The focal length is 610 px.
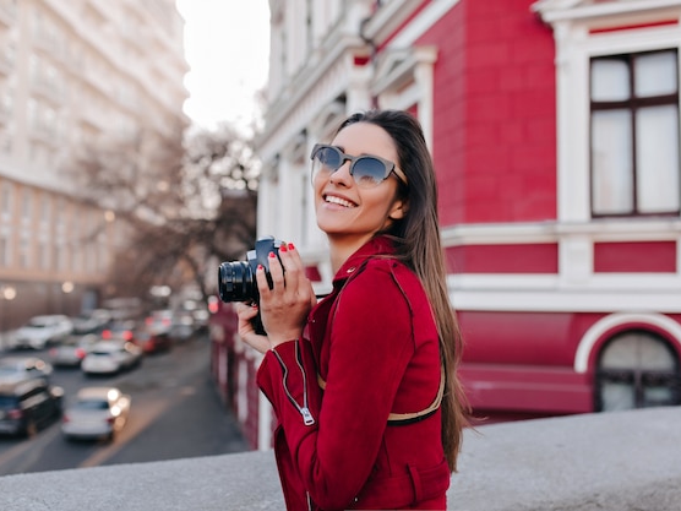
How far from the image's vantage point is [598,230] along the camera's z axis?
6.07 metres

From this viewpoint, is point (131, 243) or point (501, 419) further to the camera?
point (131, 243)

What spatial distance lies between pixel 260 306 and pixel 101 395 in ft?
67.9

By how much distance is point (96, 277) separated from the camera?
171 ft

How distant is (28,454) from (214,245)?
40.2ft

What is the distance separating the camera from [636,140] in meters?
6.35

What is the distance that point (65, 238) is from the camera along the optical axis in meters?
46.6

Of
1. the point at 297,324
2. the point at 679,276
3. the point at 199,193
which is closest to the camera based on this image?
the point at 297,324

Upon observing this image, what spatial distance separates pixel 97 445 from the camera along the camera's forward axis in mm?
19972

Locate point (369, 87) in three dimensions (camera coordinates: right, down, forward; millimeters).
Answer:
(446, -2599, 9510)

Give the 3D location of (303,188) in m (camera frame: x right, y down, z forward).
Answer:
(-0.83, -1.49, 13.63)

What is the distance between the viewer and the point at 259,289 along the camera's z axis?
4.42ft

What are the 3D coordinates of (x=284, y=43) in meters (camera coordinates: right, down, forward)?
(-1.46, -5.56, 16.15)

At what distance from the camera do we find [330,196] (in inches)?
60.0

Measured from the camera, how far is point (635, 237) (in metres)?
6.01

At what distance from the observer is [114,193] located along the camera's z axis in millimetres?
36503

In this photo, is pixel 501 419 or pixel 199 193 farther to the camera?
pixel 199 193

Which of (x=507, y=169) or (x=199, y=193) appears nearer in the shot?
(x=507, y=169)

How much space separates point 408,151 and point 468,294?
16.7ft

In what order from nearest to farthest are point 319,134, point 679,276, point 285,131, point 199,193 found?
point 679,276, point 319,134, point 285,131, point 199,193

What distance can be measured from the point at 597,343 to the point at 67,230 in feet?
155

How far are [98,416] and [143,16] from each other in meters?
60.6

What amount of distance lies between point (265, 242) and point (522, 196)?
5484 millimetres
